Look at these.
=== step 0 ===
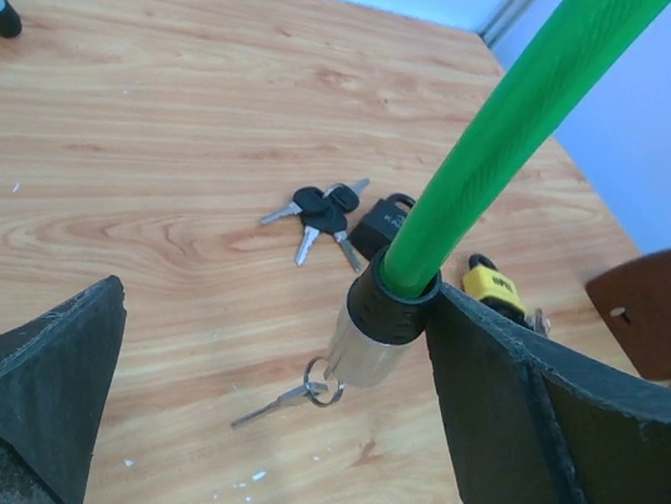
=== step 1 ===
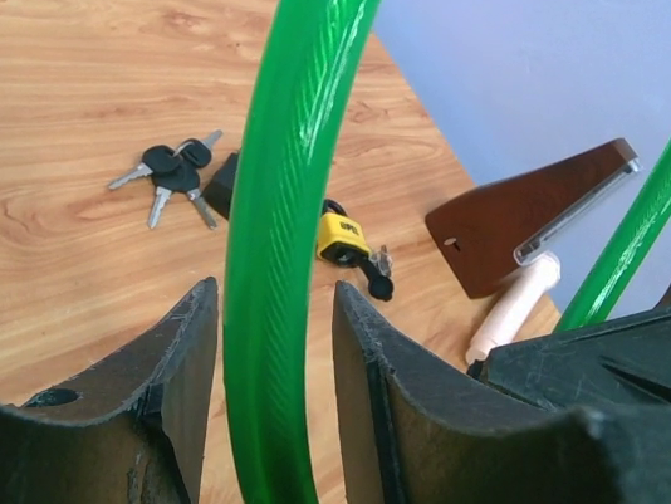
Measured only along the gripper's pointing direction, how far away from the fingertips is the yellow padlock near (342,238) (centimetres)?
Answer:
Roughly 20.7 cm.
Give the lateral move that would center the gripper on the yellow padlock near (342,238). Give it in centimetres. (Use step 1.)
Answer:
5.3 cm to the right, more or less.
